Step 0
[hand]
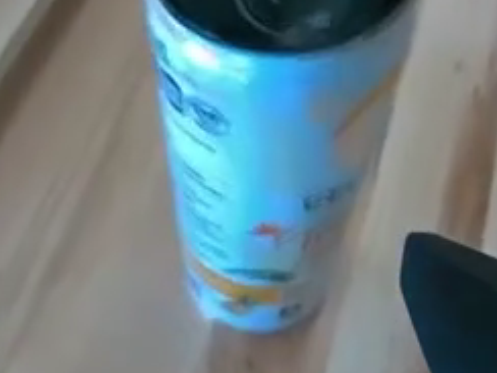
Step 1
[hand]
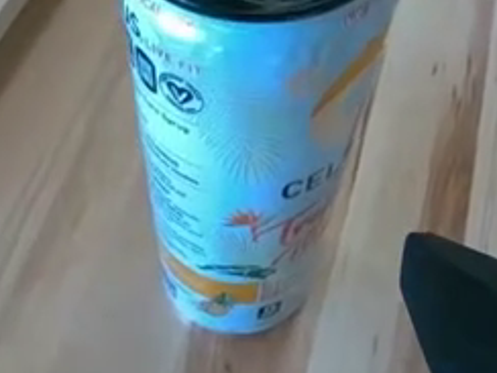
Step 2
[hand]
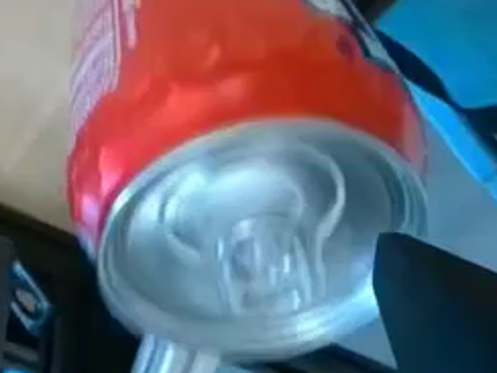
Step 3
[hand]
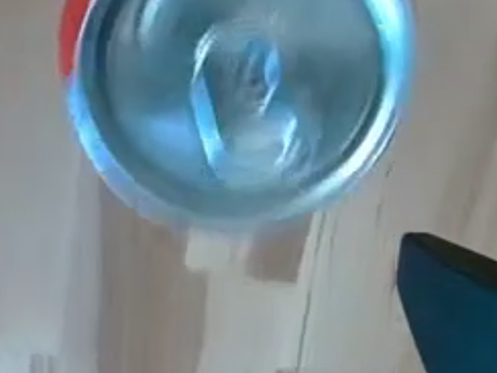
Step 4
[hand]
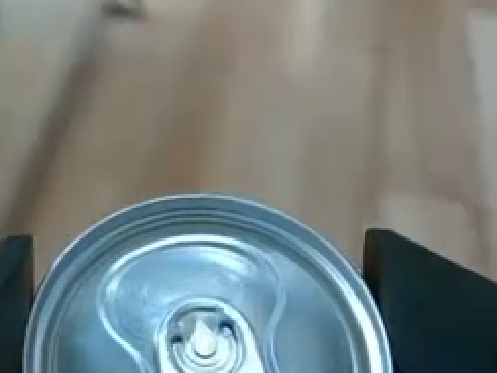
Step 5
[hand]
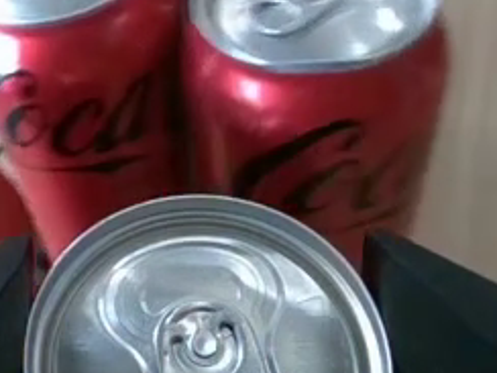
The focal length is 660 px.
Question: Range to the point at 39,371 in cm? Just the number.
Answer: 9.6

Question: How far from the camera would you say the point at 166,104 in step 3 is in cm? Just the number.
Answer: 10.9

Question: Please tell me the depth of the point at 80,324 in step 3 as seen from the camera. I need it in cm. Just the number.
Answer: 26.2

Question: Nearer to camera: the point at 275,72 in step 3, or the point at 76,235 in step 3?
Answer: point at 275,72 in step 3

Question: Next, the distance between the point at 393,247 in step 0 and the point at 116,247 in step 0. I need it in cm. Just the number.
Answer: 11.1

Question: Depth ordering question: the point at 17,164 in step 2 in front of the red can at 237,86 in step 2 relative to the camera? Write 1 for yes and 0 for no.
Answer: 0

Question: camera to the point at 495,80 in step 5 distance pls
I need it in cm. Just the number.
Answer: 37.2

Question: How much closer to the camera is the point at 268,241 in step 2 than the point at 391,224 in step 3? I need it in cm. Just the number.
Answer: 14.1

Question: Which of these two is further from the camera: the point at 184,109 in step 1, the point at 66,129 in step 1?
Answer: point at 66,129 in step 1

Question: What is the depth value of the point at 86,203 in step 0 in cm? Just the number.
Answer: 28.2

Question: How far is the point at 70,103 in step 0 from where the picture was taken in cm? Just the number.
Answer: 31.1

